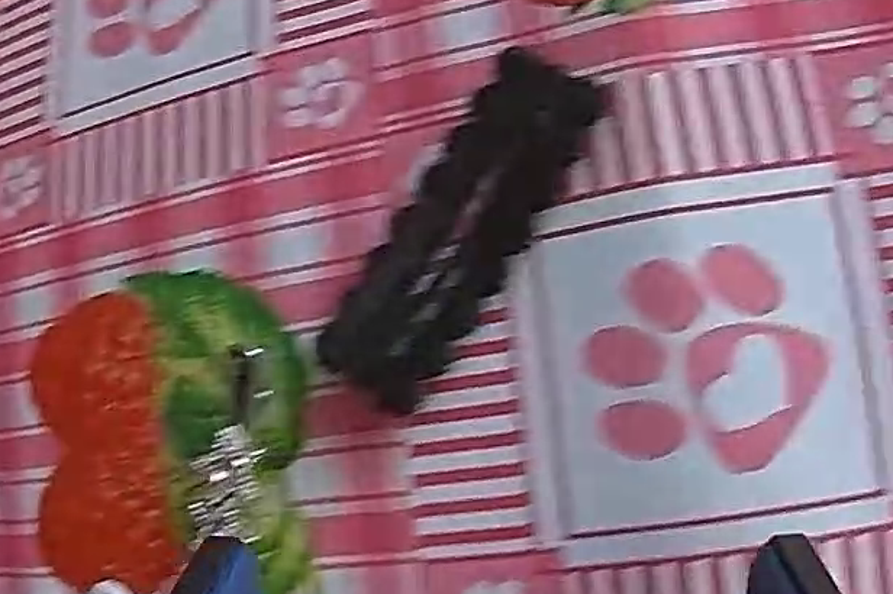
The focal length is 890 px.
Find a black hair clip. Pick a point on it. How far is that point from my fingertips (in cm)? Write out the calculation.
Where the fingertips would meet: pixel (508, 572), depth ~ 12.9 cm
Black hair clip: pixel (448, 249), depth ~ 18.5 cm
Forward = object depth - fingertip depth = 18.5 - 12.9 = 5.6 cm
Right of the fingertips ~ -1.2 cm
Down from the fingertips ~ -5.2 cm
Straight-line distance = sqrt(forward**2 + right**2 + down**2) = sqrt(5.6**2 + (-1.2)**2 + (-5.2)**2) = 7.7 cm
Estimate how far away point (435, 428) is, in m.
0.187
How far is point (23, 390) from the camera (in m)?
0.216
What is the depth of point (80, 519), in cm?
20.6
